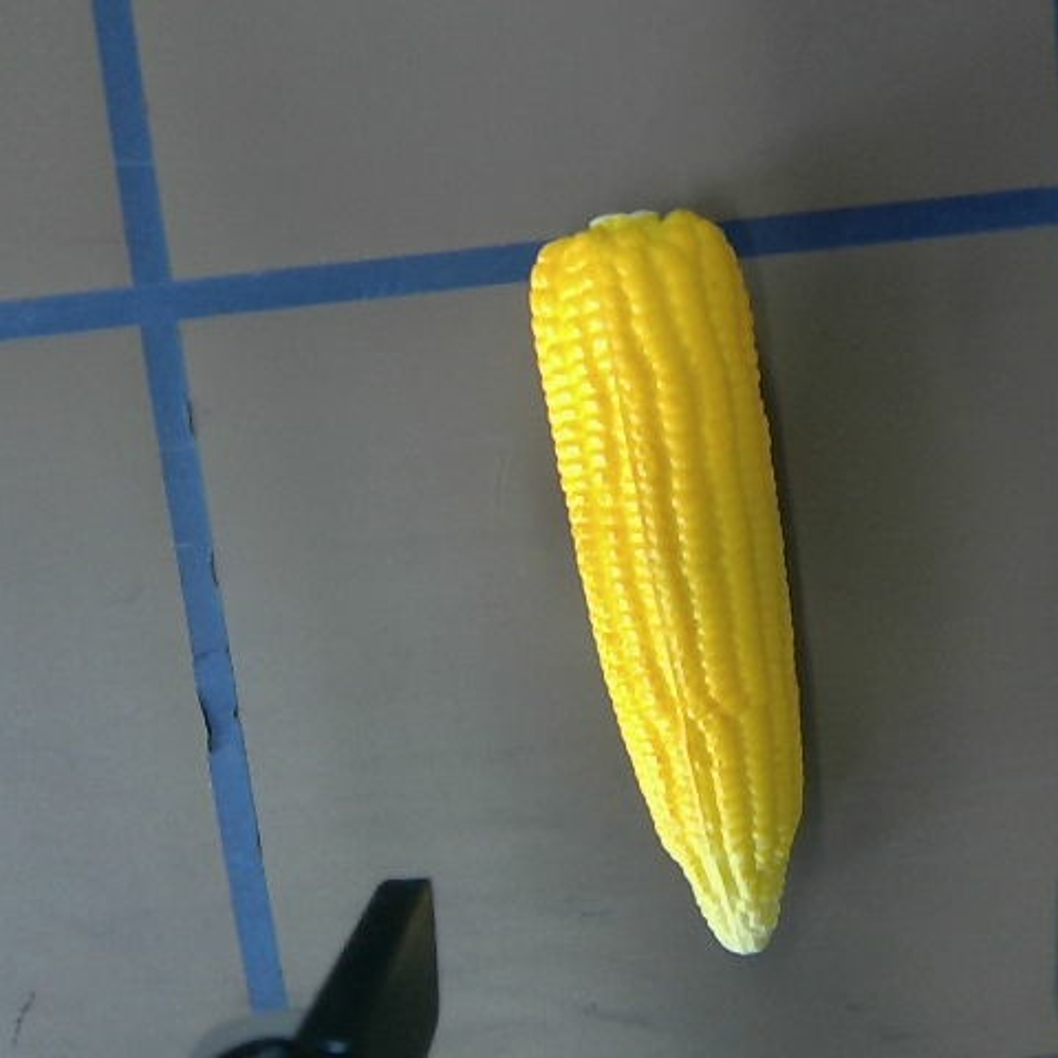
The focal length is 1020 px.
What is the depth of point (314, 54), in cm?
25.1
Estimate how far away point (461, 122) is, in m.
0.254
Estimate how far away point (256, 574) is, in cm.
26.6
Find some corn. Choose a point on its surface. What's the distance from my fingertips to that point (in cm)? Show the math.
Where the fingertips would meet: at (737, 898), depth ≈ 16.0 cm
Corn: at (640, 307), depth ≈ 21.8 cm
Ahead = object depth − fingertip depth = 21.8 − 16.0 = 5.8 cm
Right of the fingertips ≈ -1.6 cm
Down from the fingertips ≈ -10.5 cm
Distance = √(ahead² + right² + down²) = √(5.8² + (-1.6)² + (-10.5)²) = 12.1 cm
